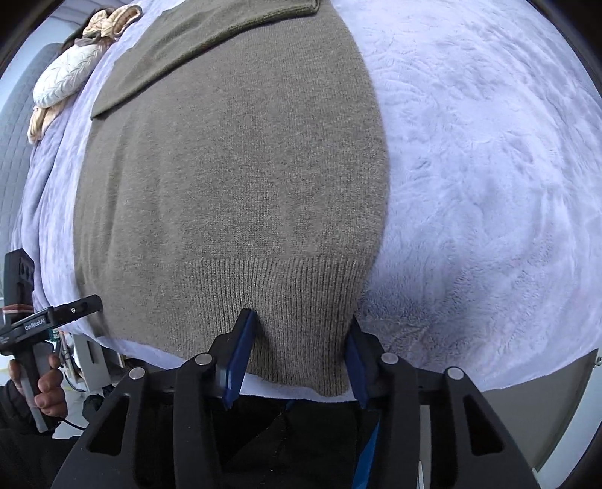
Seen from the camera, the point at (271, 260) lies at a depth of 4.7 inches.
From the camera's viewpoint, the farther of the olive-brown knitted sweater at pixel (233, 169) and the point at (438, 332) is the olive-brown knitted sweater at pixel (233, 169).
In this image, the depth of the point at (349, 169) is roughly 4.3 inches.
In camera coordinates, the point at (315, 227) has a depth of 4.4 inches.
